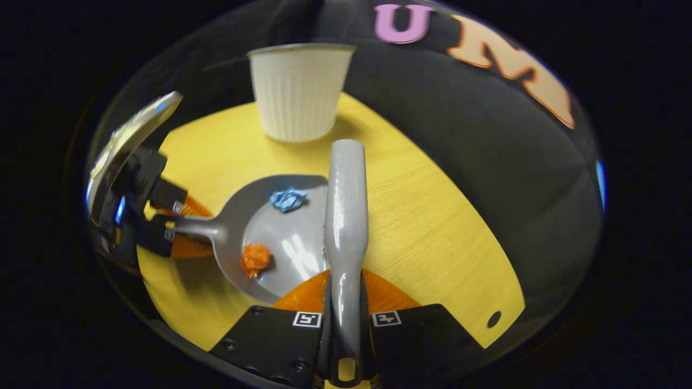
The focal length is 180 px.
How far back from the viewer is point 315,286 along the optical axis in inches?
4.11

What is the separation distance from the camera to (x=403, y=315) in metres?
0.07

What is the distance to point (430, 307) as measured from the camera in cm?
6.6

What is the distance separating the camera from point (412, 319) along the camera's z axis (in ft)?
0.20

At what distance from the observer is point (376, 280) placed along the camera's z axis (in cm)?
11.1

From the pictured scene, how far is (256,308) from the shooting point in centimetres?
6.5
